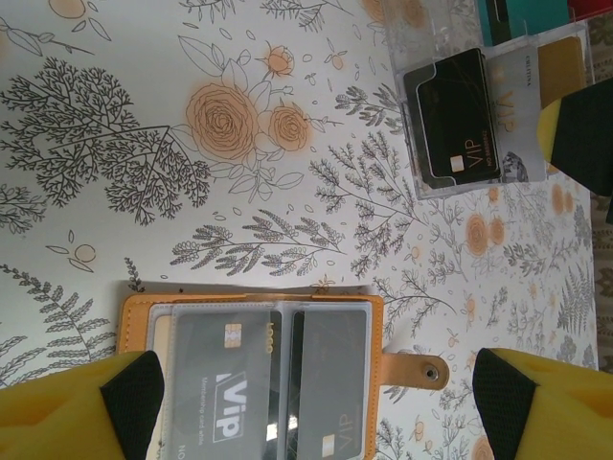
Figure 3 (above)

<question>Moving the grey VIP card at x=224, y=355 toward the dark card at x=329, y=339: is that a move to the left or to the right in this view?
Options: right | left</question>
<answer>right</answer>
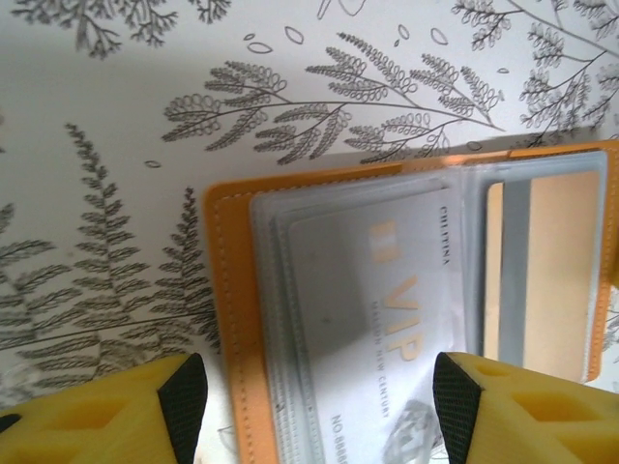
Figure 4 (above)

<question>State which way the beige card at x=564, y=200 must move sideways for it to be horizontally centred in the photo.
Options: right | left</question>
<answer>left</answer>
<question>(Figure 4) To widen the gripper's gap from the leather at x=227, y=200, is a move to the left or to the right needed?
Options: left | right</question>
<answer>right</answer>
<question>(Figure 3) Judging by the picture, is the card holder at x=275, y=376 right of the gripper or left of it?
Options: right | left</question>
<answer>left</answer>
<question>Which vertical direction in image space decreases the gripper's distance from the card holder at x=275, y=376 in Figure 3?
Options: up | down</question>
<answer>down</answer>
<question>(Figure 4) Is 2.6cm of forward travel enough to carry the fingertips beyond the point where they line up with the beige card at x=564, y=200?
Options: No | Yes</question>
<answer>No</answer>
